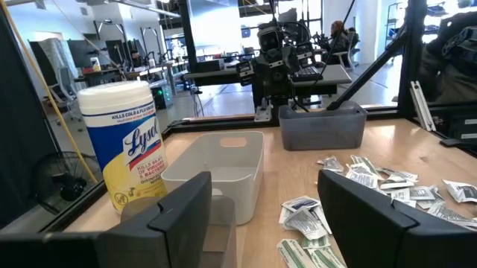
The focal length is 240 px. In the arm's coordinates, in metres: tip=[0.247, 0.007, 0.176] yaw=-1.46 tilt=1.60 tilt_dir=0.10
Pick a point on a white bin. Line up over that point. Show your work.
White bin: pixel (224, 152)
Spot straight below the gripper: below the picture
Gap right in the picture ≈ -0.058 m
Gap up in the picture ≈ 0.380 m
Picture right, in the arm's axes = (cos(yaw), sin(yaw)) = (cos(-1.46), sin(-1.46)) = (0.111, -0.994)
Picture up, in the arm's axes = (-sin(yaw), cos(yaw)) = (0.994, 0.111)
Move = gap right * picture right + gap up * picture up = -0.058 * (0.111, -0.994) + 0.380 * (0.994, 0.111) = (0.371, 0.100) m
Target = tip + move = (0.247, 0.007) + (0.371, 0.100) = (0.618, 0.107) m
Distance to move = sqrt(0.371^2 + 0.100^2) = 0.384 m
Already lined up (within 0.02 m)? 0.384 >= 0.02, so no
